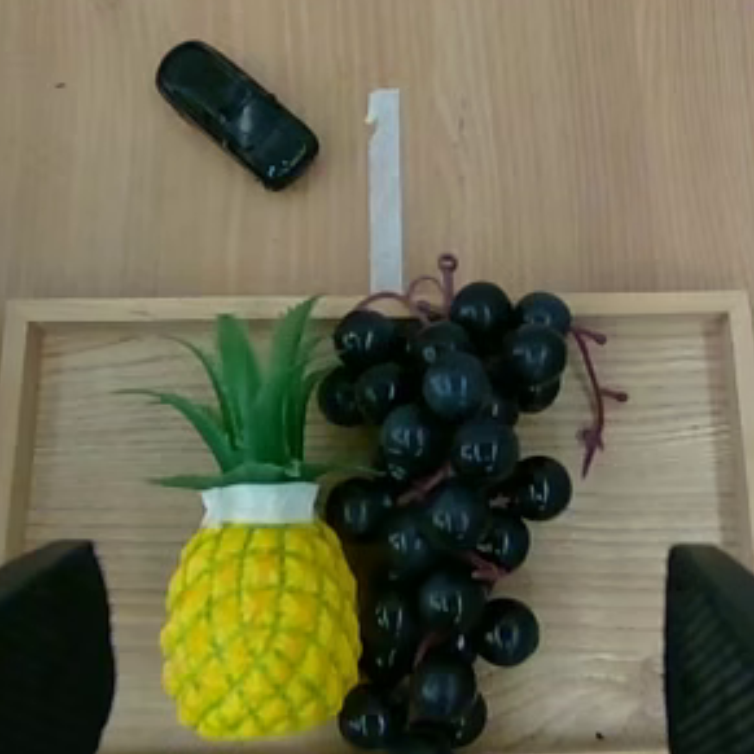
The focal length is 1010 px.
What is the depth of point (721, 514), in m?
0.358
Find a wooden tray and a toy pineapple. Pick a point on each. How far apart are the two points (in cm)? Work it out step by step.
Wooden tray: at (680, 475), depth ≈ 36.1 cm
Toy pineapple: at (260, 638), depth ≈ 28.6 cm
Gap in the image plane ≈ 13.7 cm
Depth gap = 36.1 − 28.6 = 7.5 cm
Distance = √(gap in the image plane² + depth gap²) = √(13.7² + 7.5²) = 15.6 cm
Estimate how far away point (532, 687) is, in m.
0.340
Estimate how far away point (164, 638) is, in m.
0.297
